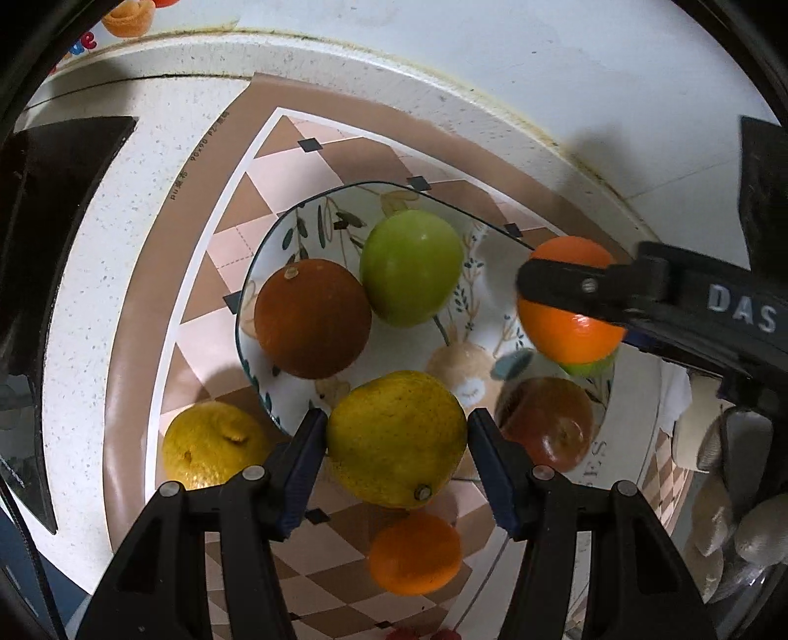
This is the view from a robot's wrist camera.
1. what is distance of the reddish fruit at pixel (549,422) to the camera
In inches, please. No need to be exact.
6
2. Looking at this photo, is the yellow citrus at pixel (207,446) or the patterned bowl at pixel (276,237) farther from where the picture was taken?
patterned bowl
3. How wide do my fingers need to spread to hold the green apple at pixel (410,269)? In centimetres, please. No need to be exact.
5
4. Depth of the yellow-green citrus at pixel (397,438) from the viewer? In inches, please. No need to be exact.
4
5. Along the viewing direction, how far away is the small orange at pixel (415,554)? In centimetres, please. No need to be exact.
14
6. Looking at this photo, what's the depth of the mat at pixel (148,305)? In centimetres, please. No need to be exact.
15
